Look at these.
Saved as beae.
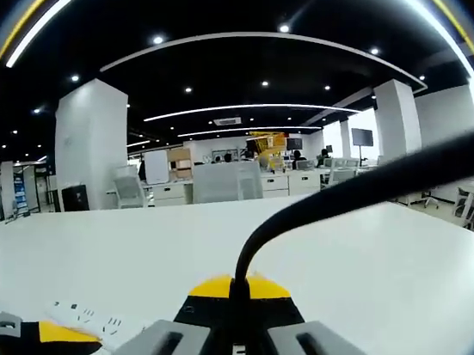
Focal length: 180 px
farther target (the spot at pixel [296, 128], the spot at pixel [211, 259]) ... The spot at pixel [296, 128].
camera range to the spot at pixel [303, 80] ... 11.6 ft.
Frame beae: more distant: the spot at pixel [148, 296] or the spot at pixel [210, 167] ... The spot at pixel [210, 167].
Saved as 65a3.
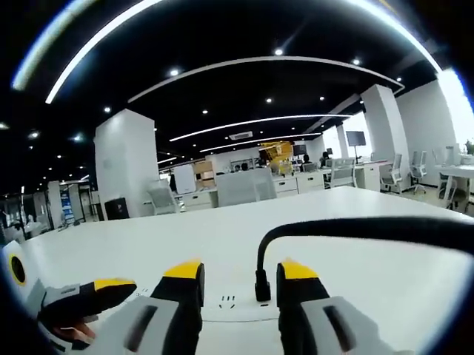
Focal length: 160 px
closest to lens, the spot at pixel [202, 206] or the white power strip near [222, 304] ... The white power strip near [222, 304].
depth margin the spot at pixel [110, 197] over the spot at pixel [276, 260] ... 6.3 ft.
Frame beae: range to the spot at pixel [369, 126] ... 14.5 ft.
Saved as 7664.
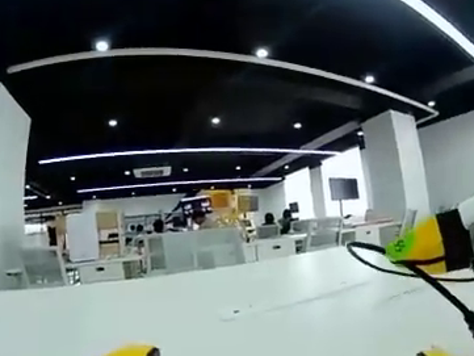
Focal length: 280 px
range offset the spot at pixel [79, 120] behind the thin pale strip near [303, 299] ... 11.2 ft.
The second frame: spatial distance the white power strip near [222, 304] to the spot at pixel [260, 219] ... 1.1 ft.
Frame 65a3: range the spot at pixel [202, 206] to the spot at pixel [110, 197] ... 6.1 ft.
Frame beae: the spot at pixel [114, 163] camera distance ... 8.0 ft.
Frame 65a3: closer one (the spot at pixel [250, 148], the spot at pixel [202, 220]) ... The spot at pixel [202, 220].
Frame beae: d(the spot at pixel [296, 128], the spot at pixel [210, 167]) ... 14.9 ft.
